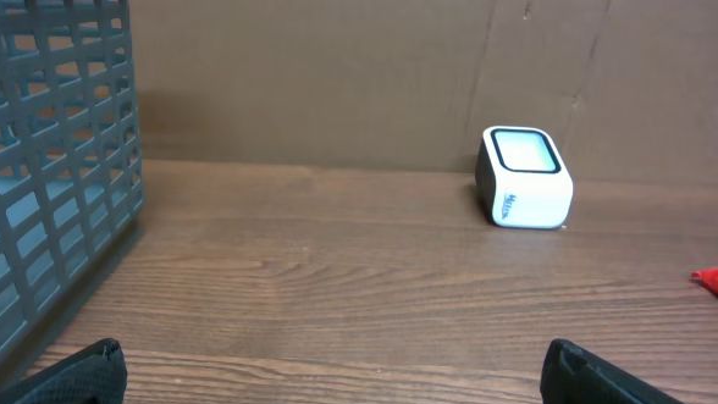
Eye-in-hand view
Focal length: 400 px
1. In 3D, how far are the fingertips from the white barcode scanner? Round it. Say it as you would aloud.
Forty-three centimetres.
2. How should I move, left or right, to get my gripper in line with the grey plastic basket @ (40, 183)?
Left.
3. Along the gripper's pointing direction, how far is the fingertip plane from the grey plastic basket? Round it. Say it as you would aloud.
Seventeen centimetres.
